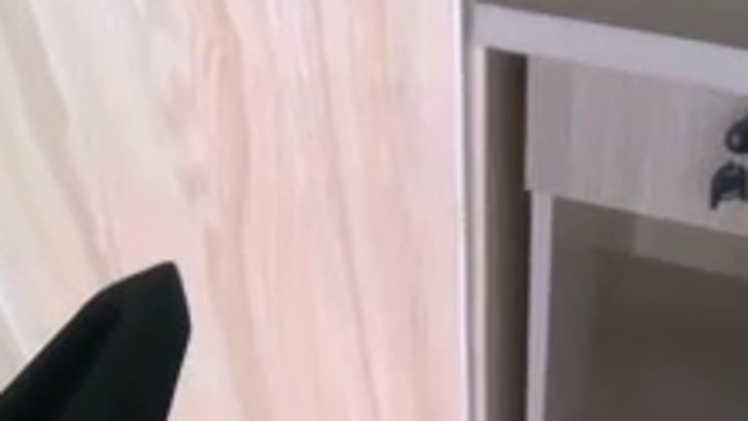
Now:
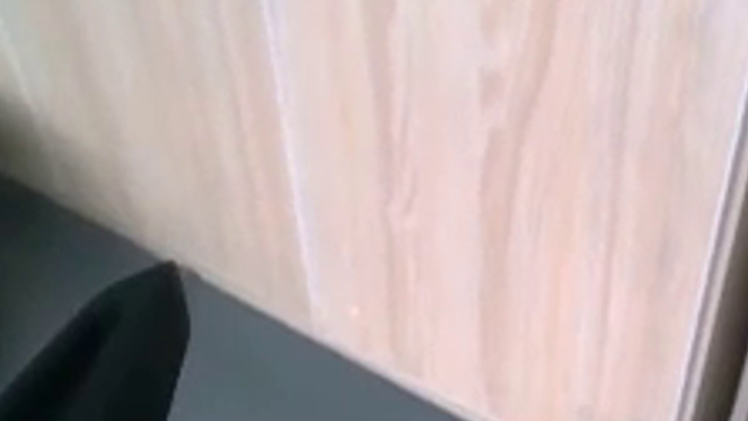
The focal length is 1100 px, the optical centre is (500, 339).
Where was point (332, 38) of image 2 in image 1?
[6, 157]
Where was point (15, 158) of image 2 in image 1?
out of view
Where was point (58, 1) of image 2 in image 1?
out of view
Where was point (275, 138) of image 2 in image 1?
out of view
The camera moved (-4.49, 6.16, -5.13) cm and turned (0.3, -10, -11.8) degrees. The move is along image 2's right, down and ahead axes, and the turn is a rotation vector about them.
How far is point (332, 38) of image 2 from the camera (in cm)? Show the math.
Same point in image 1: (6, 157)
Lens distortion: small
Corrected for the turn = (6, 157) rotated by (-0.3, 10, 11.8) degrees = (264, 100)
Shift in x = 264 − 332 = -68 px
Pixels from centre = 264 − 500 = -236 px
Depth = (focal length × move right − pixels from centre × move ahead) ÷ shift = (1100 × (-4.49) − (-236) × (-5.13)) ÷ (-68) = (-4939 − 1210.68) ÷ (-68) = -6149.68 ÷ (-68) = 90.4 cm
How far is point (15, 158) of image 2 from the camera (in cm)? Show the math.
Same point in image 1: out of view, so can't triangulate
Depth by eye ≈ 134.2 cm
